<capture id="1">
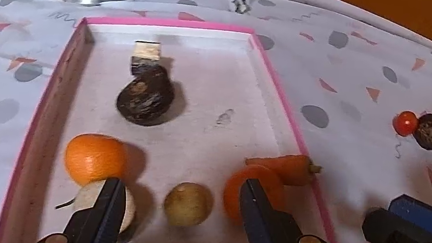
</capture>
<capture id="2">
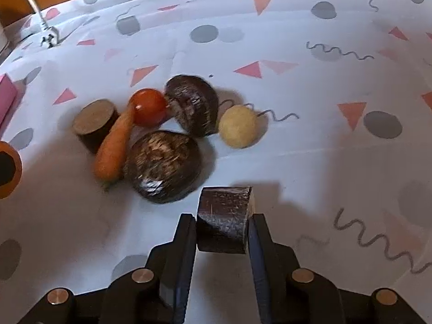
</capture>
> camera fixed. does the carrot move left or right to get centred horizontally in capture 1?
left
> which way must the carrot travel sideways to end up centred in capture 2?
right
